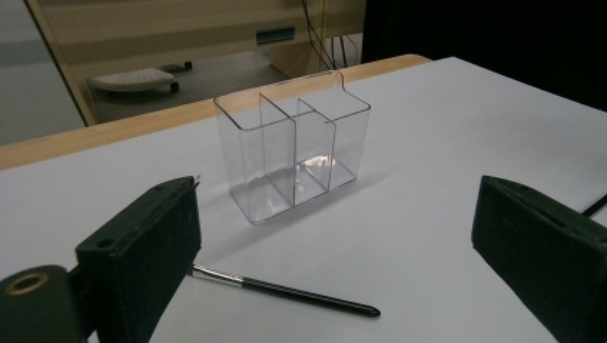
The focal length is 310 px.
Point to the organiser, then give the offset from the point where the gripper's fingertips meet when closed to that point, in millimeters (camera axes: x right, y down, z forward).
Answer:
(292, 152), offset (-19, -23, 141)

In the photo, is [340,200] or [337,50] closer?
[340,200]

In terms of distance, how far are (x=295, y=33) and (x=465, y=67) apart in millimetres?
1173

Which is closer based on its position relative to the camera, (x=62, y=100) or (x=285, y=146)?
(x=285, y=146)

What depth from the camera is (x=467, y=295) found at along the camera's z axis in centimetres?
23.4

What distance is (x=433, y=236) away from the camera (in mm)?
277

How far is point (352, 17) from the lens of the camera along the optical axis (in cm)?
171.0

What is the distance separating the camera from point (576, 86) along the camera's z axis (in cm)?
95.8

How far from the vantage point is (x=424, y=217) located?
0.29 meters

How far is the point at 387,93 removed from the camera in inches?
19.87

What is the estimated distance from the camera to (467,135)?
41.4cm

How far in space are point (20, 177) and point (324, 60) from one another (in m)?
1.64

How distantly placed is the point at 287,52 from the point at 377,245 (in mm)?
1905

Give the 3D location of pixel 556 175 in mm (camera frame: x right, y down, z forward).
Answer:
(288, 4, 352)

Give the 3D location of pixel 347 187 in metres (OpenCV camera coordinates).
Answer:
(0.044, 0.017, 0.324)

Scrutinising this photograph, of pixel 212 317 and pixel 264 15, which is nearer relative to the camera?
pixel 212 317

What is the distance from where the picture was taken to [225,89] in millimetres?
1891

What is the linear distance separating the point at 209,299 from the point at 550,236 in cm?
21.4
